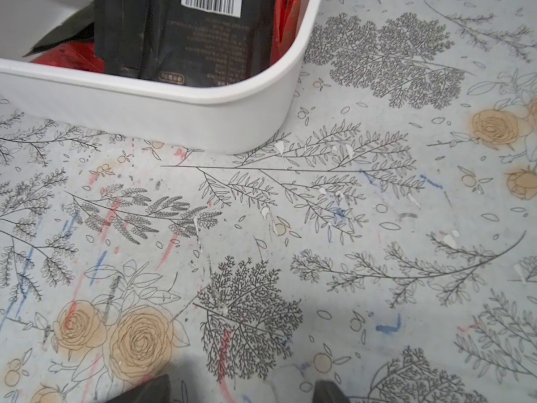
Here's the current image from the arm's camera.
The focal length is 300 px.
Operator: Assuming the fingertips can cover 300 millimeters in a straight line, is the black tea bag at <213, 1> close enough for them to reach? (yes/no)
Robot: Yes
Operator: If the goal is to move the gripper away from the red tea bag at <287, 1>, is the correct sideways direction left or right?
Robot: Left
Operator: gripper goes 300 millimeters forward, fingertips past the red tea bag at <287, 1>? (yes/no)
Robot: Yes
